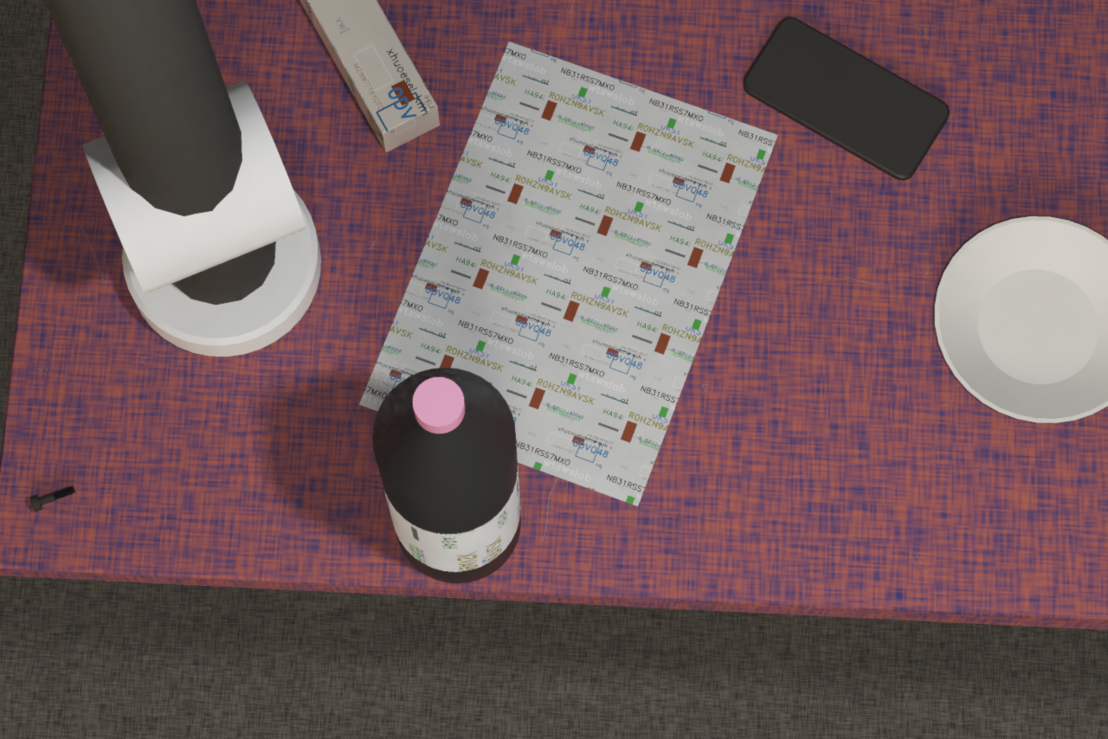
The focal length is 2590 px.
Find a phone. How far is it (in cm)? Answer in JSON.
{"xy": [846, 99], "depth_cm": 188.6}
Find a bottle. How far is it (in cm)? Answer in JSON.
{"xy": [450, 473], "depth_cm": 155.0}
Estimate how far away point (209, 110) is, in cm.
157.3
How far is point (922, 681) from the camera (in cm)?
252.9
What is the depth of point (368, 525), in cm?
180.6
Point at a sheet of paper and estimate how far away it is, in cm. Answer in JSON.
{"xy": [578, 263], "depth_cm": 185.9}
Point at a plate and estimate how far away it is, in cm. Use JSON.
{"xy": [1029, 318], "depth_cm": 184.3}
